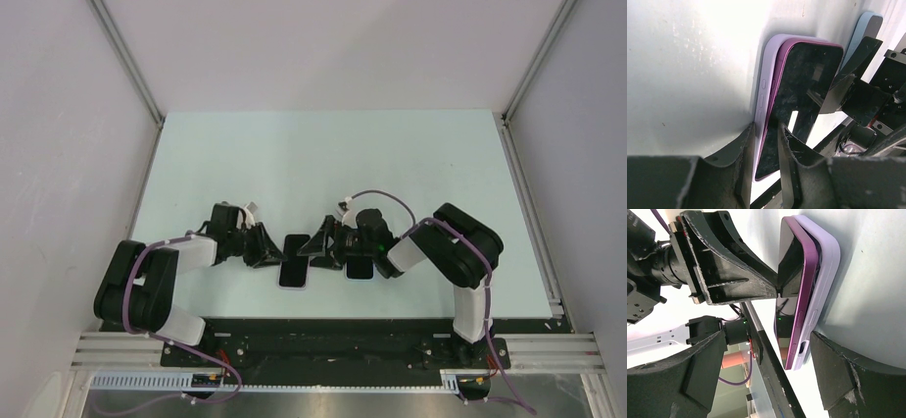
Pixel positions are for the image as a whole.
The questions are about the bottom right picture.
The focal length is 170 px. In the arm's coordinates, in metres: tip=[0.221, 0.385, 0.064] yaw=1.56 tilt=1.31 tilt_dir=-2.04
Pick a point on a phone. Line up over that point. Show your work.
Phone: pixel (795, 296)
Where the gripper would land: (788, 330)
Error right in the image ≈ 0.012 m
Error up in the image ≈ 0.036 m
Image right, in the arm's axes = (cos(yaw), sin(yaw)) = (cos(1.56), sin(1.56)) = (0.011, 1.000)
Image up, in the arm's axes = (-sin(yaw), cos(yaw)) = (-1.000, 0.011)
Move = error right × image right + error up × image up = 0.012 × (0.011, 1.000) + 0.036 × (-1.000, 0.011) = (-0.036, 0.012) m
New position = tip + move = (0.221, 0.385) + (-0.036, 0.012) = (0.185, 0.397) m
Distance to move = √((-0.036)² + 0.012²) = 0.038 m
Lined up already (within 0.02 m)? 0.038 ≥ 0.02, so no
